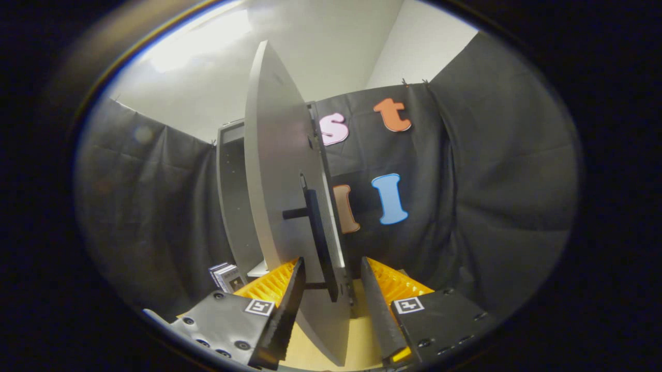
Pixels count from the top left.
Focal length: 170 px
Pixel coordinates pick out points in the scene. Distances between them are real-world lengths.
Quick check: how far is the spot at (377, 232) from the spot at (229, 299)?
104.1 centimetres.
whats closer to the camera the spot at (229, 299) or the spot at (337, 72)
The spot at (229, 299).
For this image, determine the depth of the spot at (337, 82).
213.5 centimetres.
